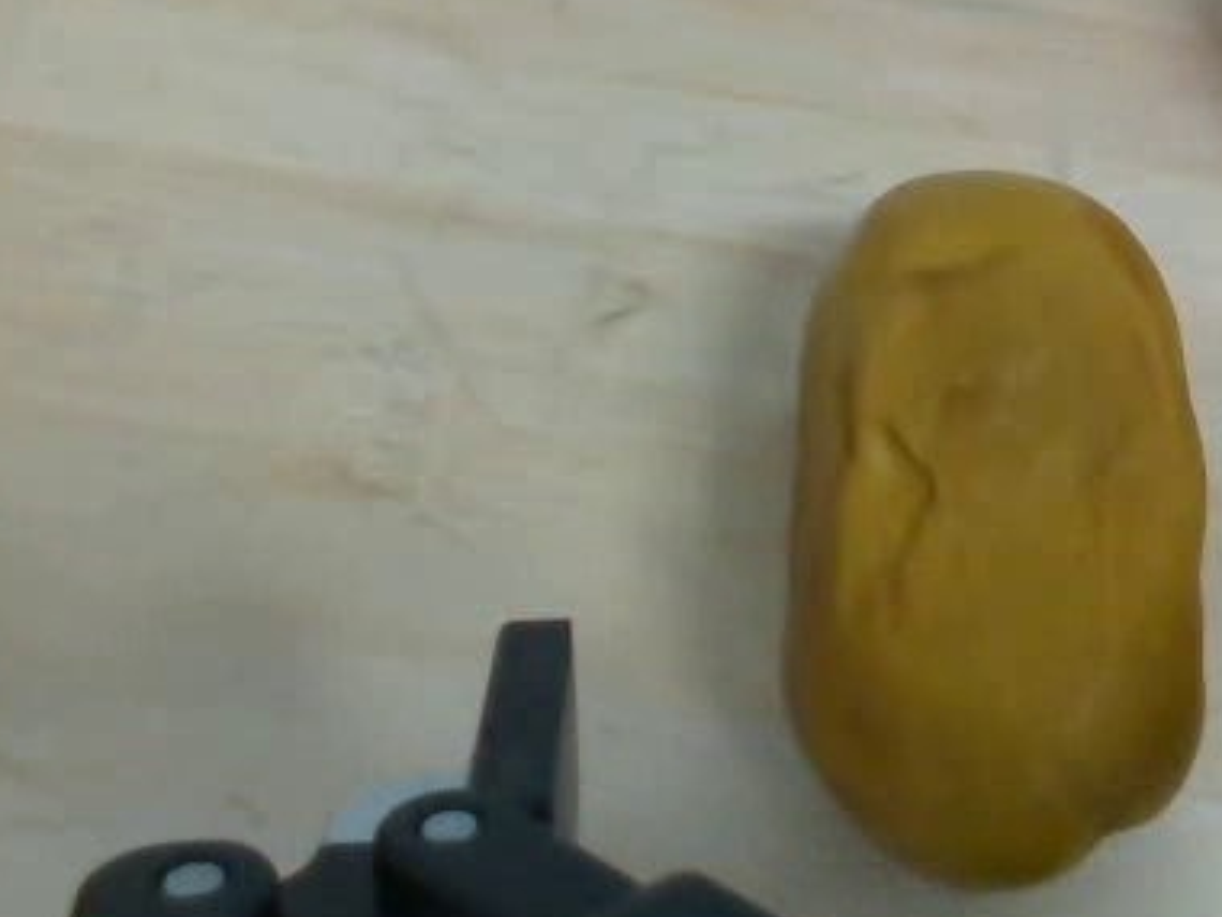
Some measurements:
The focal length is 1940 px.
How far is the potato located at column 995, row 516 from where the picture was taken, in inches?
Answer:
About 9.4 inches
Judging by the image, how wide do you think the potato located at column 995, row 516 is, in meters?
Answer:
About 0.052 meters
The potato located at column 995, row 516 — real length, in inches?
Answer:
About 3.7 inches
